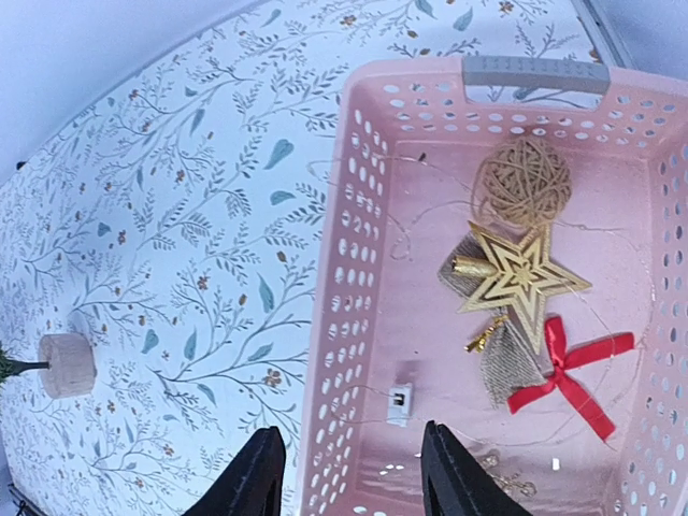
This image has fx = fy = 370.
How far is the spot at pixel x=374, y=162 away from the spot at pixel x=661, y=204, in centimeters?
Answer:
20 cm
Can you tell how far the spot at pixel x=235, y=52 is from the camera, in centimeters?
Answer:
33 cm
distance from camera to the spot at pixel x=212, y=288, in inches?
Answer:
12 in
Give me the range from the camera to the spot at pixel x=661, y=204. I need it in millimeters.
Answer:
174 mm
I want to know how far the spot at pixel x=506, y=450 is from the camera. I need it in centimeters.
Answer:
21 cm
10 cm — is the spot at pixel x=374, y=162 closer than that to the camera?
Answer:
No
